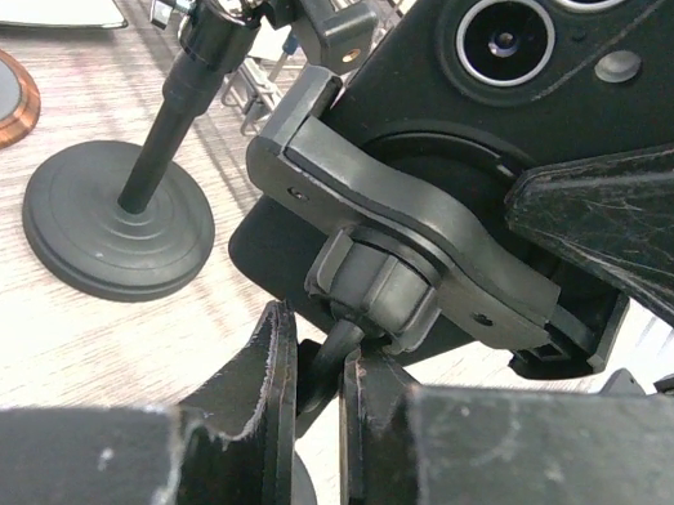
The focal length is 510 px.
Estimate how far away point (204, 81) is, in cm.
21.4
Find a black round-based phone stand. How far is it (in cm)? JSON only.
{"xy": [116, 254], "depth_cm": 28.7}
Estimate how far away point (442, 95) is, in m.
0.09
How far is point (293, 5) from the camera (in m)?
0.19
